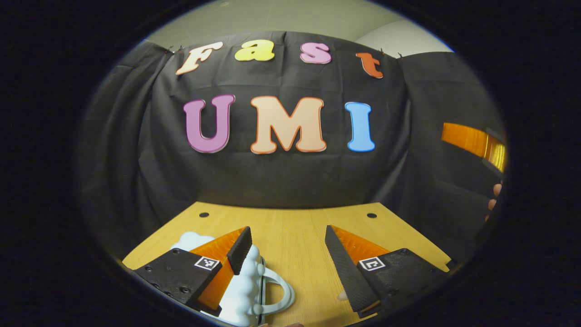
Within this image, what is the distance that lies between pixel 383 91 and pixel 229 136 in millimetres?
816

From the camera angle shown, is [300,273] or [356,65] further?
[356,65]

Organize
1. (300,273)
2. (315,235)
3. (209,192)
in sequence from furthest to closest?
(209,192) > (315,235) > (300,273)

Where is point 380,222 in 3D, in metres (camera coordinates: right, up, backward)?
(0.395, -0.280, -0.497)

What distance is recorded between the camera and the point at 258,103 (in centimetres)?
55.3

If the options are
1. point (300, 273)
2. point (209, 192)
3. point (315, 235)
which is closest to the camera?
point (300, 273)

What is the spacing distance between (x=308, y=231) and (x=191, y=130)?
732mm

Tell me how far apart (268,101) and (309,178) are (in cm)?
42.8

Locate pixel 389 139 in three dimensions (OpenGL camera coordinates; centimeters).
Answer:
(52.3, 15.6, -61.9)

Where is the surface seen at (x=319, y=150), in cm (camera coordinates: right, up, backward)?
(13.0, 7.6, -61.7)

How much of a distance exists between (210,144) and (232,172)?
0.607 ft

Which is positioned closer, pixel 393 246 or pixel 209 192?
pixel 393 246

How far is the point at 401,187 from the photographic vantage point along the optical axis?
66.2 cm

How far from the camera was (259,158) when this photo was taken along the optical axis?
0.619 metres

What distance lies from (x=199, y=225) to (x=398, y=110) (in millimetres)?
1168

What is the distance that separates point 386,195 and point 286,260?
68.5cm

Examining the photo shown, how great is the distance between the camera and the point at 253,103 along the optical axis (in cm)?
55.2

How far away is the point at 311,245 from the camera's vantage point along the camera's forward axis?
1.362ft

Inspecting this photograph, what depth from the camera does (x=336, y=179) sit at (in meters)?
0.658

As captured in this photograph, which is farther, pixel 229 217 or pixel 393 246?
pixel 229 217

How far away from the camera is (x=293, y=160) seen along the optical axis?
624 millimetres

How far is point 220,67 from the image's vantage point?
1.579ft

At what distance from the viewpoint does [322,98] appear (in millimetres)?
563
